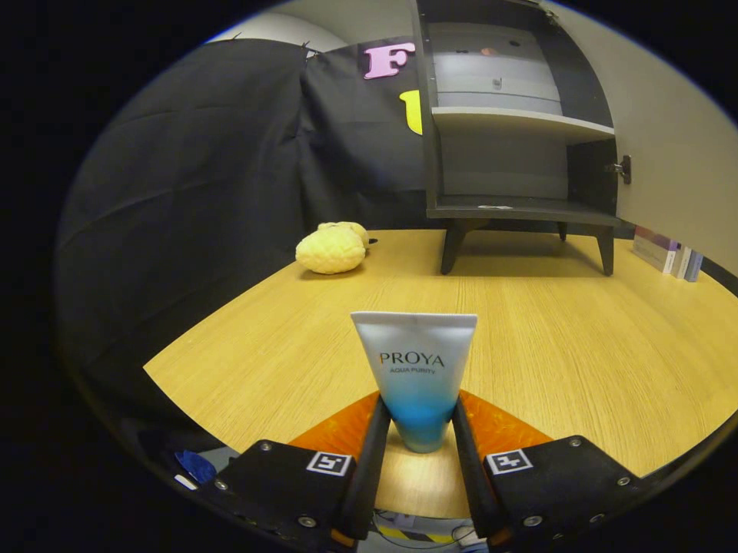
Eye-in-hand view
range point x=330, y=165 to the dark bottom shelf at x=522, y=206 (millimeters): 783
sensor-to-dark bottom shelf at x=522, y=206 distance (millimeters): 340
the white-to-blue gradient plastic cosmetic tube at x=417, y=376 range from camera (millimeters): 95
